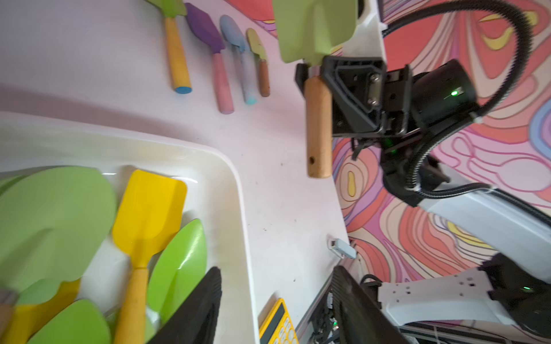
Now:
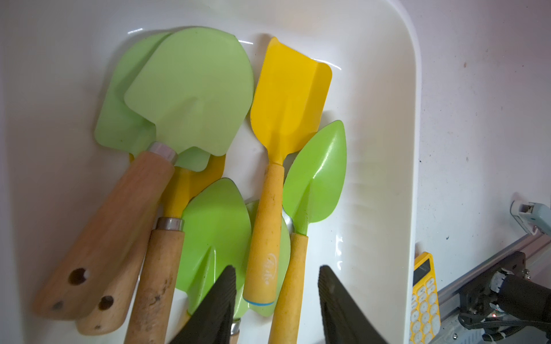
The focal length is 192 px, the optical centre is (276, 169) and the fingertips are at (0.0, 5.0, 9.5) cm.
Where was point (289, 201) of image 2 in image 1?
[154, 298]
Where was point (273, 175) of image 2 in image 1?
[136, 280]
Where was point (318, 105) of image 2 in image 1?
[178, 211]
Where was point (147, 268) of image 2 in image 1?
out of view
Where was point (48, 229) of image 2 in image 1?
out of view
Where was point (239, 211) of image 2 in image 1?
[95, 328]
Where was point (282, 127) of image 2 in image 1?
[146, 233]
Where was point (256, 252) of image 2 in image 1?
out of view
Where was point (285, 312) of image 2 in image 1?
out of view
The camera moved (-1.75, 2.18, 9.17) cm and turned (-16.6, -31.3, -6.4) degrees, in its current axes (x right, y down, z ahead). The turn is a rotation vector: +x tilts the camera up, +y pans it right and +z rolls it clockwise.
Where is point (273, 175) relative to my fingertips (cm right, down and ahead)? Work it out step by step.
In image 1: (136, 280)
Lens distortion: small, but non-square pixels can throw off triangulation
Depth ≈ 16.3 cm
Right of the camera = (x - centre x) * depth / focal length = (273 - 276) * 16.3 / 192 = -0.3 cm
Down from the camera = (y - centre y) * depth / focal length = (175 - 169) * 16.3 / 192 = 0.5 cm
From the fingertips = (right, down, depth) - fingertips = (-0.3, 0.5, 16.3) - (0.0, 5.0, 9.5) = (-0.3, -4.5, 6.8) cm
Between the fingers? no
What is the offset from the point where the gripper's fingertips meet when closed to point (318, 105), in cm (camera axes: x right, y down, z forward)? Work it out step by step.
In image 1: (178, 211)
Lens distortion: small, but non-square pixels can throw off triangulation
Depth ≈ 17.8 cm
Right of the camera ≈ 3.9 cm
Down from the camera ≈ -5.5 cm
From the fingertips = (right, down, depth) - fingertips = (3.9, -5.5, 17.8) - (0.0, 5.0, 9.5) = (3.9, -10.5, 8.3) cm
Between the fingers? no
